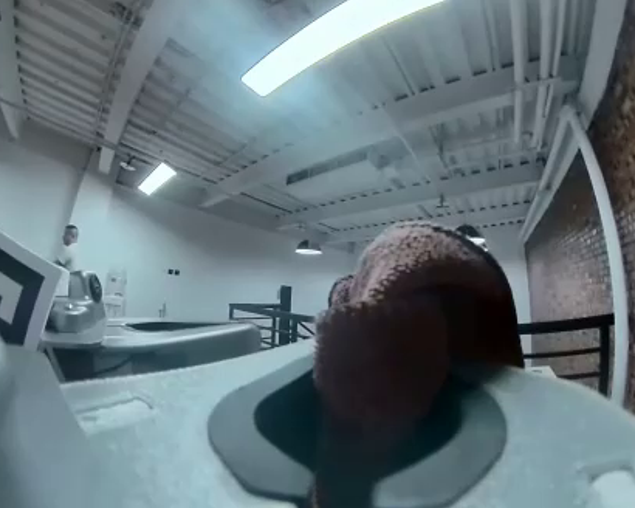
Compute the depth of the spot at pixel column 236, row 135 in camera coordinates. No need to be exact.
265 centimeters.

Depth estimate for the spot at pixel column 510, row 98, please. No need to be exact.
117 centimeters.

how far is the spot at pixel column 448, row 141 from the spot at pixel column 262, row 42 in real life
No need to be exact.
210 centimeters.

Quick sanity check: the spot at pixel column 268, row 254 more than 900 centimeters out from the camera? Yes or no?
No.

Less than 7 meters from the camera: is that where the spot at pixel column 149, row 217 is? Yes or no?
Yes.

